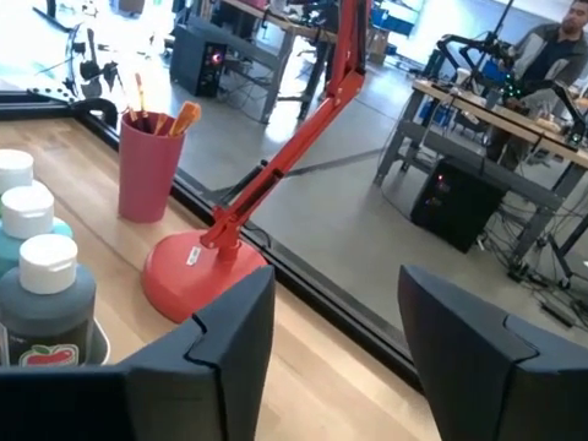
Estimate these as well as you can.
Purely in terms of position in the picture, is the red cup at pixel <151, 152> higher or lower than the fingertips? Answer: The red cup at pixel <151, 152> is higher in the picture.
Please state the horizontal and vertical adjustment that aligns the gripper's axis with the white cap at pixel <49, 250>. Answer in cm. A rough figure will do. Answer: Go 15 centimeters left and 4 centimeters down.
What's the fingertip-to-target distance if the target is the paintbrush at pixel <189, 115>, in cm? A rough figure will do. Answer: I'd put it at 41 centimeters.
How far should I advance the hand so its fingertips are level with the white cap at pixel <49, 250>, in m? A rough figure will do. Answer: Around 0.10 meters to go.
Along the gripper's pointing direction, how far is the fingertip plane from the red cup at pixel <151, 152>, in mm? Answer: 372 millimeters in the pointing direction.
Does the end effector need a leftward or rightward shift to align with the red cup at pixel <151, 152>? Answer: For the red cup at pixel <151, 152>, it's left.
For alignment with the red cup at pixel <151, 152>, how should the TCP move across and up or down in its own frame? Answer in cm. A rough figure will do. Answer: Shift 20 centimeters left and 4 centimeters down.
